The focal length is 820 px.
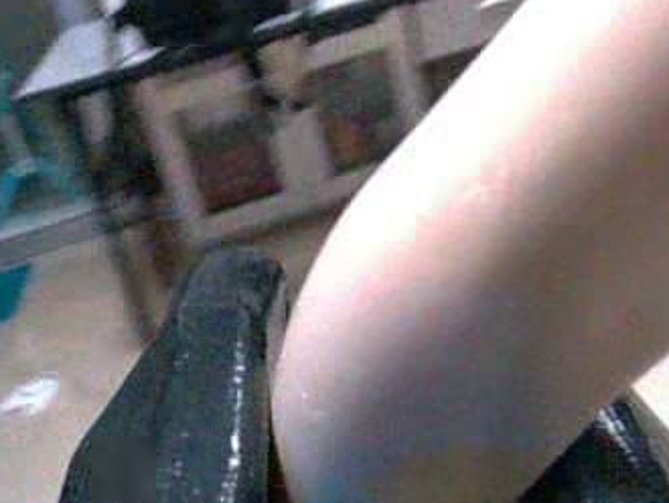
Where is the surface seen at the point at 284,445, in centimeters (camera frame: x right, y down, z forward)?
(-0.4, 1.5, 6.4)

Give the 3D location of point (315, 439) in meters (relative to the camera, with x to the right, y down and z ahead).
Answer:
(-0.002, 0.014, 0.062)

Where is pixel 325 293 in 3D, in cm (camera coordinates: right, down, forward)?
(-0.1, 0.3, 6.3)

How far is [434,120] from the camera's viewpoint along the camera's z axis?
2.43 inches

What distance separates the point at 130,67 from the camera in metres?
1.224

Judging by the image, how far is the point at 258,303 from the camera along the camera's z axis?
0.229ft

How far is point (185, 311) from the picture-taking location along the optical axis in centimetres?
6.9

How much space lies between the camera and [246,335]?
66mm

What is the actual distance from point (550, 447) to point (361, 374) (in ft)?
0.049

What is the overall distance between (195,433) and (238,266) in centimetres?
2.1

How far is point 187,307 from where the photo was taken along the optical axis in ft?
0.228

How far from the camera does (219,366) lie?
6.3 centimetres

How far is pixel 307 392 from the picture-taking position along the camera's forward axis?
63mm

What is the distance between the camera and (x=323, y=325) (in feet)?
0.204
